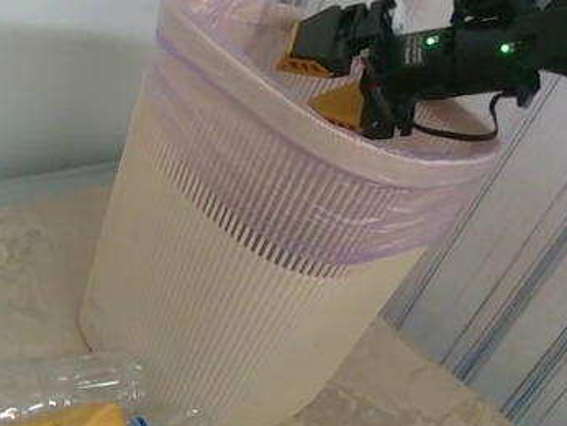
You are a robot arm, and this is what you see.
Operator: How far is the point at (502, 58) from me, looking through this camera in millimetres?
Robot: 447 mm
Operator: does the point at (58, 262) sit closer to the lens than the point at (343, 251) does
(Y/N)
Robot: N
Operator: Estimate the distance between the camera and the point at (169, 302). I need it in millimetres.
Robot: 472 mm
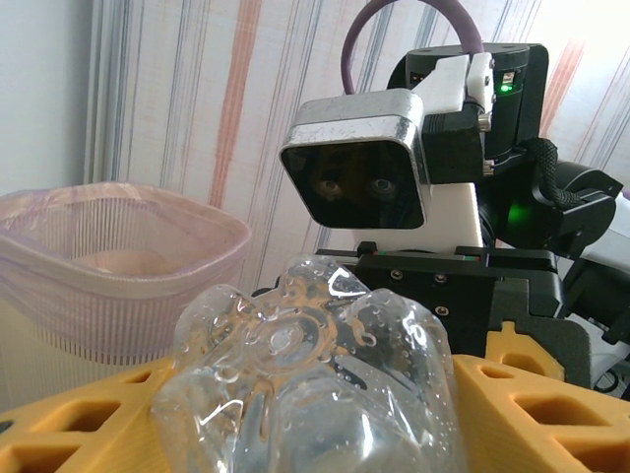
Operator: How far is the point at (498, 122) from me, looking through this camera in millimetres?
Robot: 183 mm
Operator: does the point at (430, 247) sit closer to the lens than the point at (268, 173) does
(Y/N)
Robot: Y
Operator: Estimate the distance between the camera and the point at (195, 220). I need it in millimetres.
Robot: 562 mm
